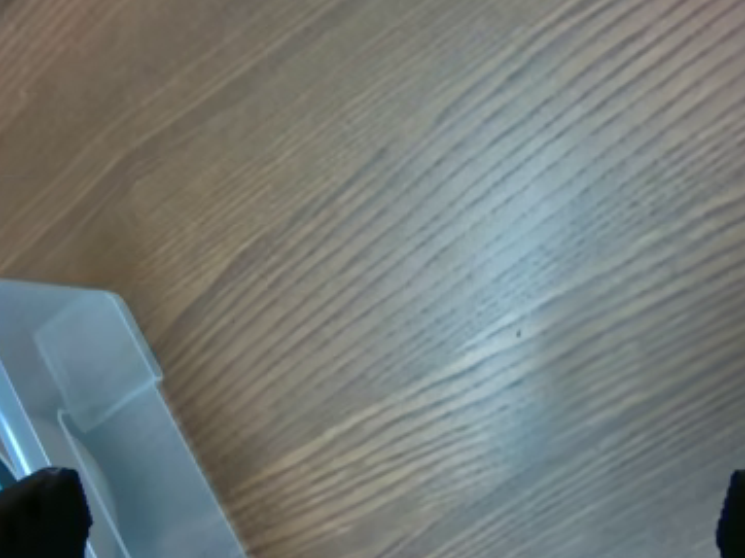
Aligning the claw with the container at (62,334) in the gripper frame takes 21.9 cm to the left and 15.2 cm down.
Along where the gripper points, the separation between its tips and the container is 30.4 cm.
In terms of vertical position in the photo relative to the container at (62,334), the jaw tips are further down.
